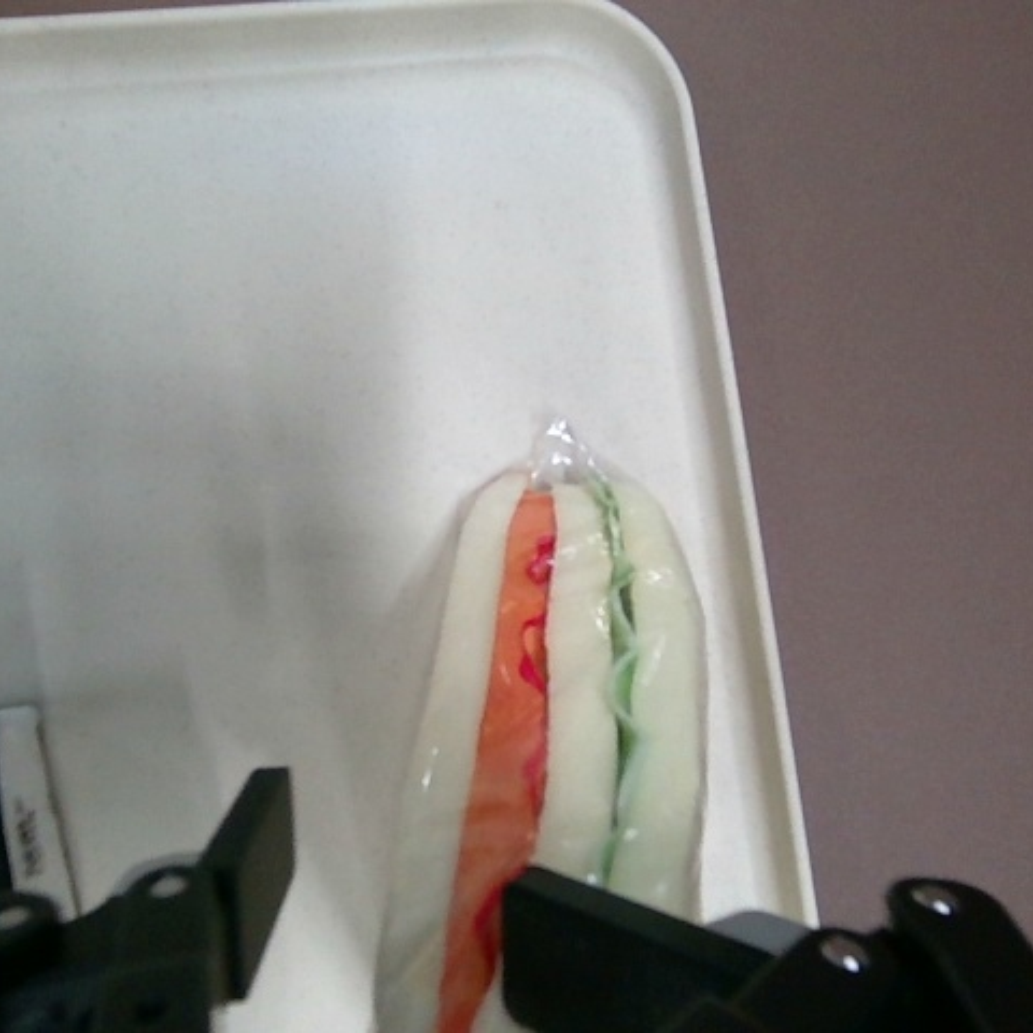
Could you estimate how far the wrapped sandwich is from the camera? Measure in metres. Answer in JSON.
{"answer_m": 0.151}

